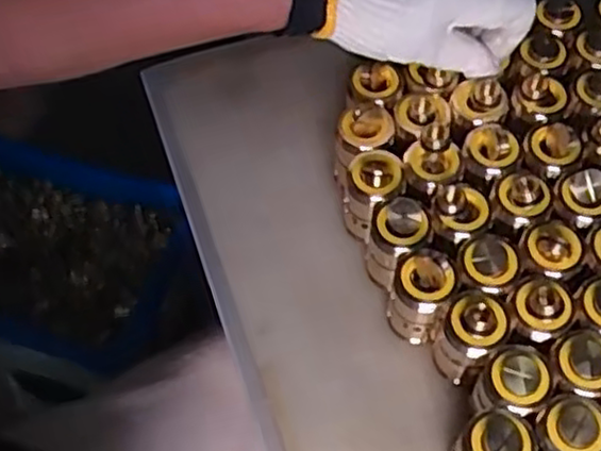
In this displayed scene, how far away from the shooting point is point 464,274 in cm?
45.1

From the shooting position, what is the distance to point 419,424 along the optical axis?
0.461 meters

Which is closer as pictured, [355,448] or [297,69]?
[355,448]

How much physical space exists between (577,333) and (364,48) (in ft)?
0.701

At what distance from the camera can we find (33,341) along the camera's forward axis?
944 millimetres

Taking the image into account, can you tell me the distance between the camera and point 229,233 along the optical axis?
20.54 inches

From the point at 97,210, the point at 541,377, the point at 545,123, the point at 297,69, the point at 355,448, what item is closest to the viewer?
the point at 541,377

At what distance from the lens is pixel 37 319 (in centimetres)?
96.2

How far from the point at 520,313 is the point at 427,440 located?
98 millimetres

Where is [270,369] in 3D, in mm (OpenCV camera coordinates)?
(-20, 95, 491)

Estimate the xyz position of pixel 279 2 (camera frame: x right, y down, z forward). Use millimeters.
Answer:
(-12, -127, 435)

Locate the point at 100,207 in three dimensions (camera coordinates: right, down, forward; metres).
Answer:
(-0.271, -0.023, 1.029)

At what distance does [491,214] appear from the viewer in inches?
18.36

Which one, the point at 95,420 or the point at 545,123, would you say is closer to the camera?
the point at 545,123

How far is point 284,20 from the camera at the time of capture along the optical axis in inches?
17.54

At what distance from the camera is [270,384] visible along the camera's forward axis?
0.487 m

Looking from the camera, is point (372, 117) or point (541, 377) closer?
point (541, 377)

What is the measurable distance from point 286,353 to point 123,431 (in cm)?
20.0

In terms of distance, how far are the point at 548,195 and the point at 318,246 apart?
0.156 metres

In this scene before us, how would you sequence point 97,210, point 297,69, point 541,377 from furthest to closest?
point 97,210 → point 297,69 → point 541,377

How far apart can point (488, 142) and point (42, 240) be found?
27.62 inches

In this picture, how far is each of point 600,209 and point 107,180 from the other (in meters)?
0.704

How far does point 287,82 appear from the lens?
0.603 m
